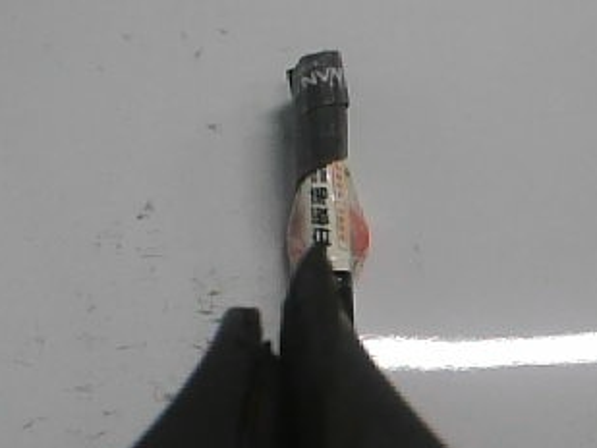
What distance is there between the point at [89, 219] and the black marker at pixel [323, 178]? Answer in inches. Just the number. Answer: 3.6
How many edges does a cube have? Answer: A cube has 12 edges.
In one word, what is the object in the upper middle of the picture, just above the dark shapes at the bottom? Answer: Marker
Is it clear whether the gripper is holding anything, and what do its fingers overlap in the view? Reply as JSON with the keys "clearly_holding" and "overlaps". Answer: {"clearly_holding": false, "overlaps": "marker"}
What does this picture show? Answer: A marker with a black cap and a printed label lies on a scuffed, pale, shiny surface, with dark gripper fingers reaching over its lower end.
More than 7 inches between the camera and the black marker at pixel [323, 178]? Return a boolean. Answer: True
